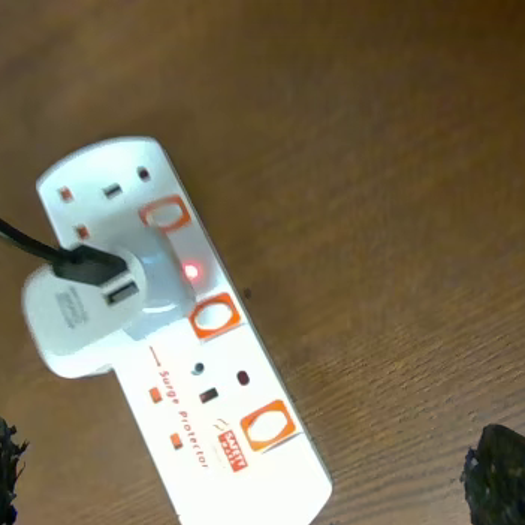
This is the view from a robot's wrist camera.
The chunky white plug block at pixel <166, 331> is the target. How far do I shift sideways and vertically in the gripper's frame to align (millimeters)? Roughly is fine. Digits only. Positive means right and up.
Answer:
(-37, -46)
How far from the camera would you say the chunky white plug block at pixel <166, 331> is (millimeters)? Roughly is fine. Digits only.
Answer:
219
